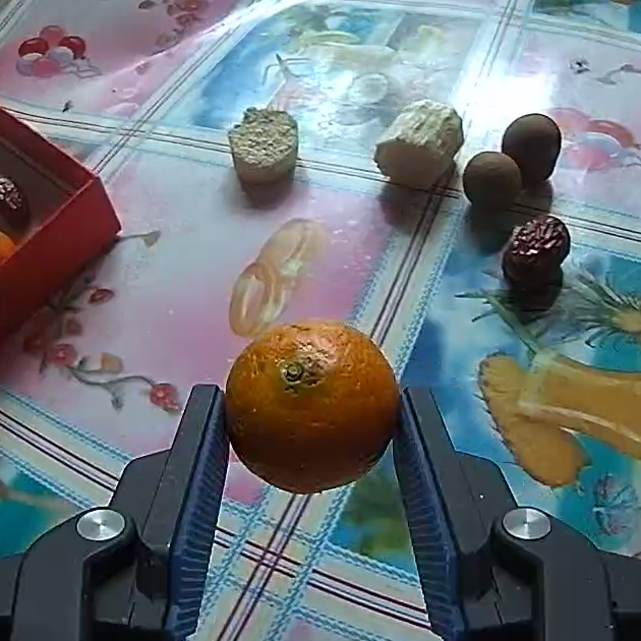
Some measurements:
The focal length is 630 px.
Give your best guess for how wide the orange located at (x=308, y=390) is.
32 mm
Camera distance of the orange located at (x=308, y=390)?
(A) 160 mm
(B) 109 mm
B
